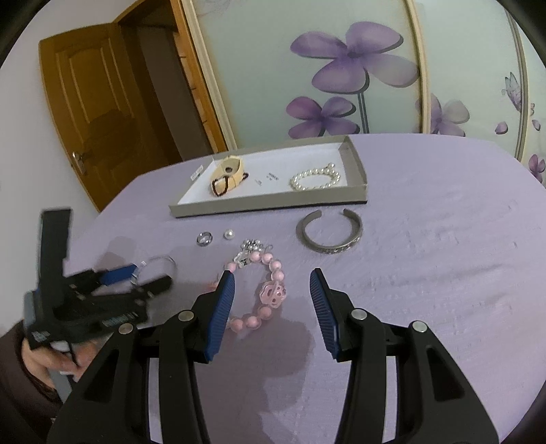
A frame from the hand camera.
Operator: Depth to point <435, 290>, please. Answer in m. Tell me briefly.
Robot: I'd say 0.137 m.
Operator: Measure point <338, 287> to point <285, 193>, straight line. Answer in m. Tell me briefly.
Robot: The distance is about 0.130 m.
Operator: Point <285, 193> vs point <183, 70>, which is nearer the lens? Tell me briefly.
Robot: Point <285, 193> is closer to the camera.
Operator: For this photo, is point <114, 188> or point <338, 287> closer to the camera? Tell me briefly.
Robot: Point <338, 287>, by the look of it.
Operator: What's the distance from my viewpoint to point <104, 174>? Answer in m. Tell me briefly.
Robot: Around 1.055 m.
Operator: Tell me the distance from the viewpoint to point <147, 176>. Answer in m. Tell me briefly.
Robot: The depth is 0.577 m.
